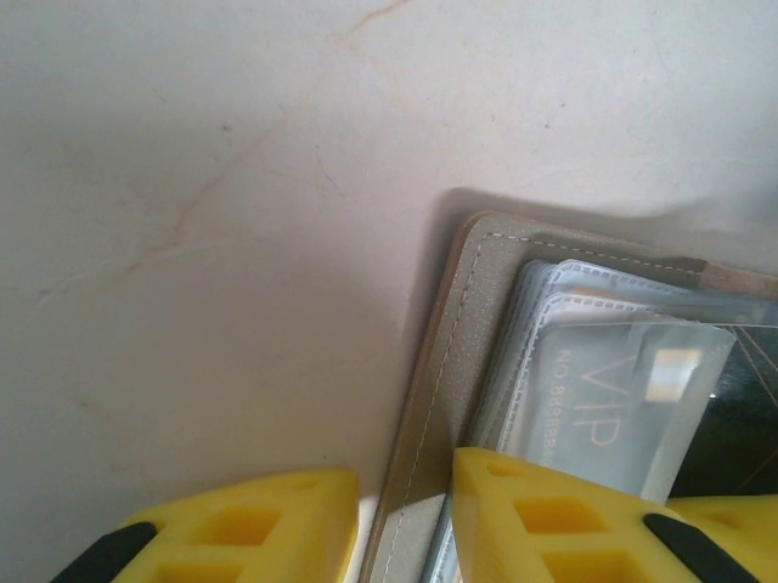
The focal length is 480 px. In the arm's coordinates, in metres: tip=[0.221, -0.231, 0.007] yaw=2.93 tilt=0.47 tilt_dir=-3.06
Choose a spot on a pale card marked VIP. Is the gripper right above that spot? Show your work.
Pale card marked VIP: at (620, 413)
Where the gripper would land: (397, 468)
Gap right in the image ~ 0.045 m
Gap up in the image ~ 0.007 m
Image right, in the arm's axes = (cos(yaw), sin(yaw)) = (cos(2.93), sin(2.93)) = (-0.978, 0.210)
Image up, in the arm's axes = (-sin(yaw), cos(yaw)) = (-0.210, -0.978)
Move = gap right * image right + gap up * image up = 0.045 * (-0.978, 0.210) + 0.007 * (-0.210, -0.978) = (-0.045, 0.003) m
Target = tip + move = (0.221, -0.231) + (-0.045, 0.003) = (0.176, -0.228) m
Length of the move = sqrt((-0.045)**2 + 0.003**2) = 0.045 m
Lined up (within 0.02 m)? 0.045 >= 0.02, so no
